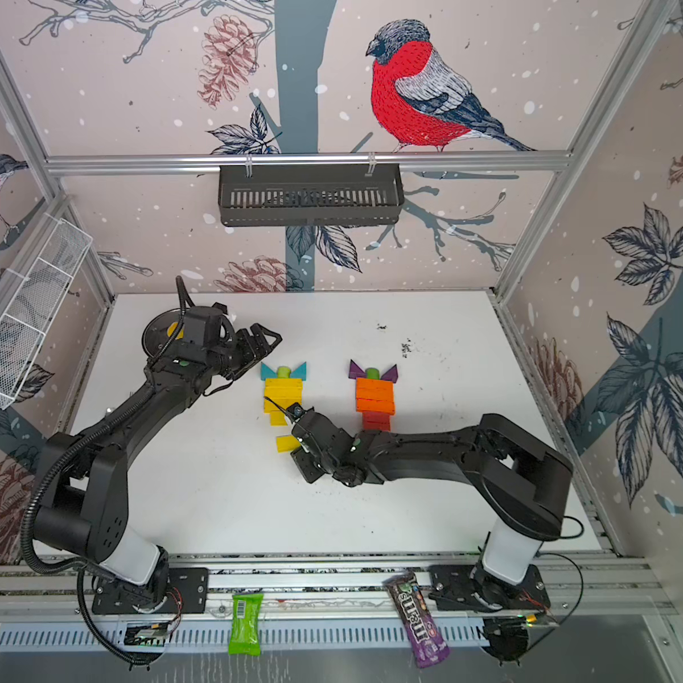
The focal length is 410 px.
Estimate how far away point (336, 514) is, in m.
0.84
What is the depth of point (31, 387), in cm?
92.9
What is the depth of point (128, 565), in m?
0.58
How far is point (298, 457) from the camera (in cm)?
80.8
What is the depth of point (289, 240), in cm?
114.7
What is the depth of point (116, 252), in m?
1.17
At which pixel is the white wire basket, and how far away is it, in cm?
(13, 342), 84.3 cm
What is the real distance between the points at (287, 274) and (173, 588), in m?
0.82
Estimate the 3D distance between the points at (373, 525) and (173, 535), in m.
0.40
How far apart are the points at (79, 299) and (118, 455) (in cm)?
81.1
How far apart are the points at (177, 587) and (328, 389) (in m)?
0.52
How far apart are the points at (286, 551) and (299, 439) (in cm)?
25.2
